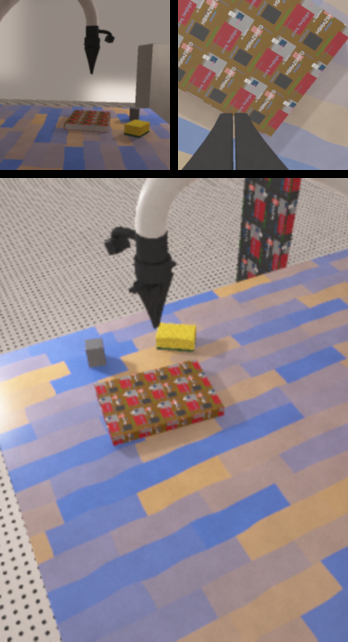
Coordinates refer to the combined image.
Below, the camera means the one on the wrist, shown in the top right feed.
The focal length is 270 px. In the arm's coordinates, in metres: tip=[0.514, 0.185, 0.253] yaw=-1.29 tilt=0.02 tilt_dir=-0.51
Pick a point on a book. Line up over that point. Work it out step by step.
Book: at (229, 50)
Spot straight below the gripper: (230, 40)
Offset right in the picture ~ -0.001 m
Offset up in the picture ~ -0.010 m
Picture right, in the arm's axes = (cos(yaw), sin(yaw)) = (cos(-1.29), sin(-1.29)) = (0.277, -0.961)
Picture up, in the arm's axes = (-sin(yaw), cos(yaw)) = (0.961, 0.277)
Move = offset right * picture right + offset up * picture up = -0.001 * (0.277, -0.961) + (-0.010) * (0.961, 0.277) = (-0.010, -0.002) m
Goal = tip + move = (0.514, 0.185) + (-0.010, -0.002) = (0.504, 0.183) m
Length of the move = sqrt((-0.010)**2 + (-0.002)**2) = 0.010 m
Lined up before moving (within 0.02 m)? 0.010 < 0.02, so yes
